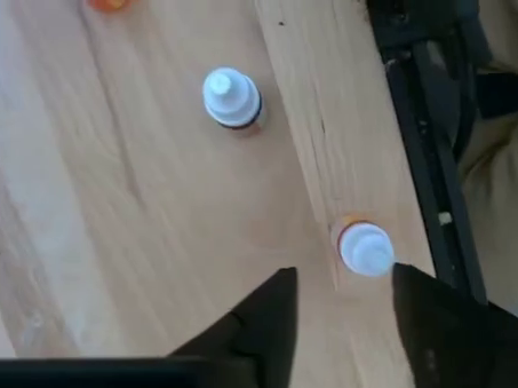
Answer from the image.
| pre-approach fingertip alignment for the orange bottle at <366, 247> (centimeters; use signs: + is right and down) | [0.8, -0.4] |
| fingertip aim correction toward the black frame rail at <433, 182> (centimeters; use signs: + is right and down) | [4.5, -1.1] |
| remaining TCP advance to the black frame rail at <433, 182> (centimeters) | 6.0 |
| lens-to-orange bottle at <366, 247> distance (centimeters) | 11.8 |
